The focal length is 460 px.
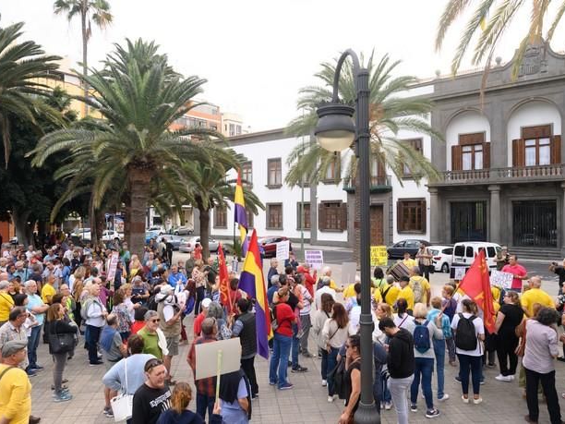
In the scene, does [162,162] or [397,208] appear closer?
[162,162]

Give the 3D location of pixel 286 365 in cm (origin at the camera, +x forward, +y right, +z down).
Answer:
(760, 7, 251)

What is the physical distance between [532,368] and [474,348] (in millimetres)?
828

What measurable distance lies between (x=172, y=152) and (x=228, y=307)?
28.2ft

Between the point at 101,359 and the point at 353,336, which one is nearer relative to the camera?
the point at 353,336

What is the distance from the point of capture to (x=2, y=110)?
17988 millimetres

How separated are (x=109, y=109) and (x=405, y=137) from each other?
78.0 feet

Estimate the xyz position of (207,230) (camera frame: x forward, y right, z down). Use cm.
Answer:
(2384, -388, 95)

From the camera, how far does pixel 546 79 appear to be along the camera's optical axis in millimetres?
28163

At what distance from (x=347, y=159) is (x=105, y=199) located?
19.1 metres

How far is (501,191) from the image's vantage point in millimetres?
30328

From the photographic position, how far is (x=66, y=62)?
62904mm

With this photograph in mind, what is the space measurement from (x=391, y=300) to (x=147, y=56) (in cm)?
1803

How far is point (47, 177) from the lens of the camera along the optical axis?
23.8m

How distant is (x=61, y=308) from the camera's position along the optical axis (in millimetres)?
7264

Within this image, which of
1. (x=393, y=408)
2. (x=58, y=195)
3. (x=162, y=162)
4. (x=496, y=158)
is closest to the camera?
(x=393, y=408)

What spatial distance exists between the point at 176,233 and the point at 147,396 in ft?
154

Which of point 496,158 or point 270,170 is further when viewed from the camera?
point 270,170

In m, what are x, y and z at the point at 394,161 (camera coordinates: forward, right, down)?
(20.78, 5.01, -2.27)

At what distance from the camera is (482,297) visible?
26.1 ft

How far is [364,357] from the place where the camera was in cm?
470

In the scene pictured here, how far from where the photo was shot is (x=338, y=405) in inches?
277

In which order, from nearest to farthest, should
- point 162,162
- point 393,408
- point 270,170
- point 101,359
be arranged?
point 393,408 < point 101,359 < point 162,162 < point 270,170
